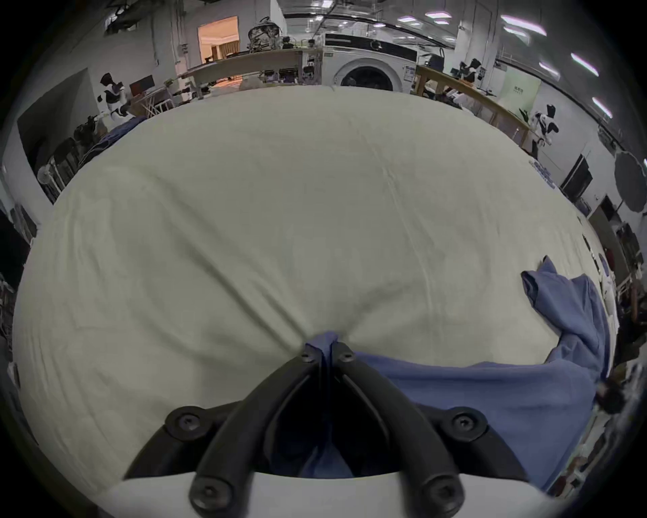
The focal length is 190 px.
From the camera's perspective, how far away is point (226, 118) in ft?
0.86

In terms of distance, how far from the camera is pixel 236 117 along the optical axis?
0.866 feet
